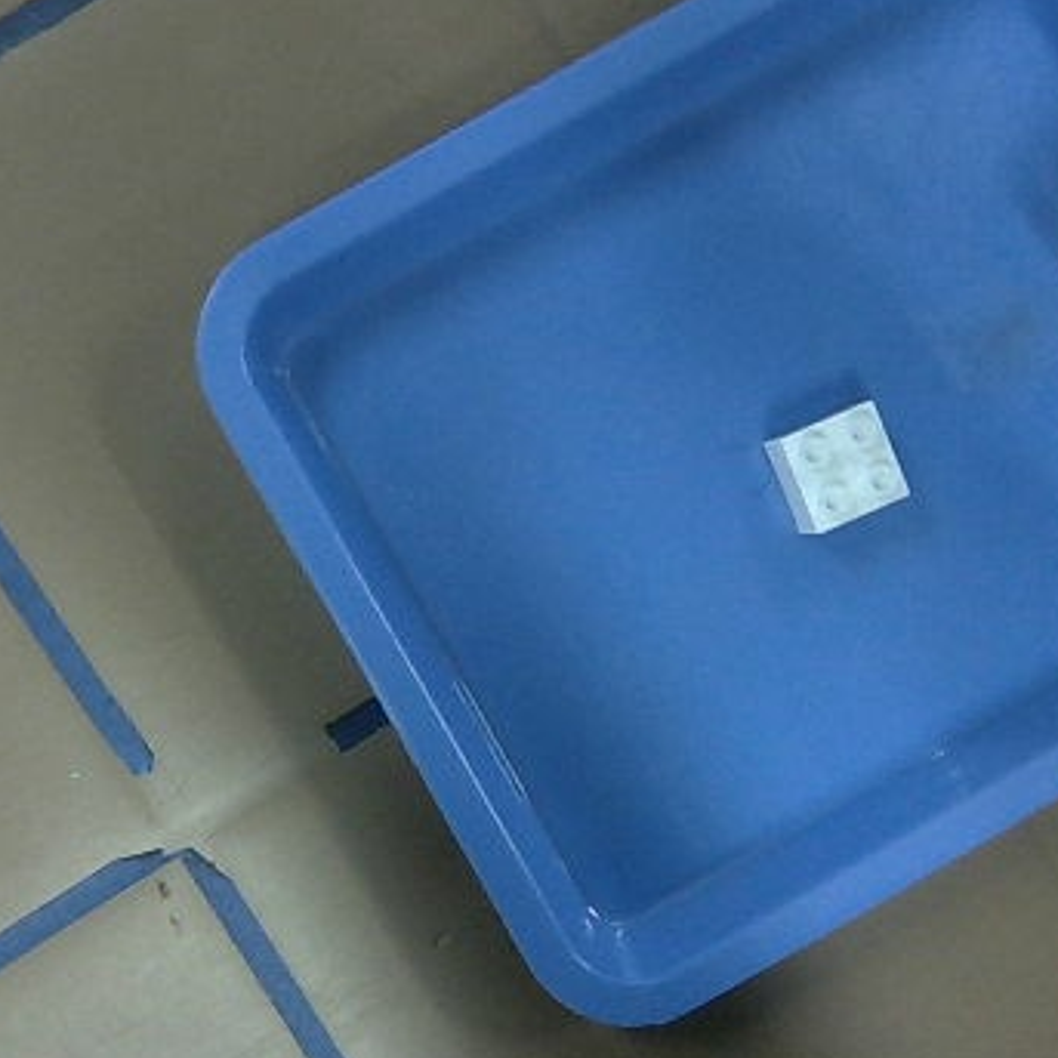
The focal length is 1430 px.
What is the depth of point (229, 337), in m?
0.422
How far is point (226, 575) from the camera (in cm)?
45.6
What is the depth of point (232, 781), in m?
0.459
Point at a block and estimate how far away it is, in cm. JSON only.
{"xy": [837, 467], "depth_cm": 44.5}
